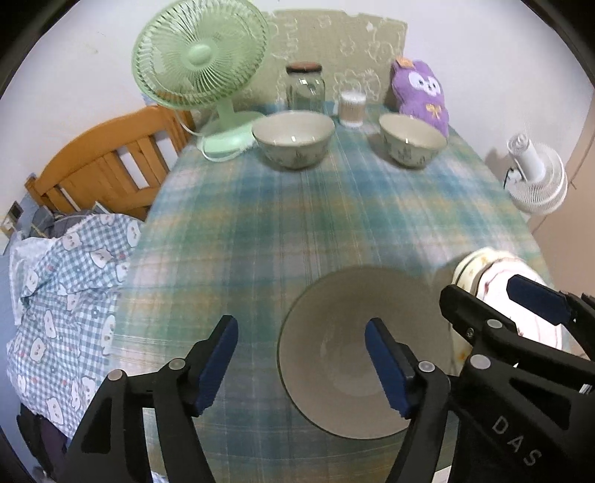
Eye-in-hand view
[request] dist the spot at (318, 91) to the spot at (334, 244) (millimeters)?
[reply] 317 millimeters
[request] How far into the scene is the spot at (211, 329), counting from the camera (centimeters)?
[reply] 21.9 centimeters
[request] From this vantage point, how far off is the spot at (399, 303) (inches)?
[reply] 6.3 inches
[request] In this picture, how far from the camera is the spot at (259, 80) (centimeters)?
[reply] 42.7 centimeters
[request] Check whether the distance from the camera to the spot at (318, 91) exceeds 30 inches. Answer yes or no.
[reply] No
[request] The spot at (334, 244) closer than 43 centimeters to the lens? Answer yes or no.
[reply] Yes
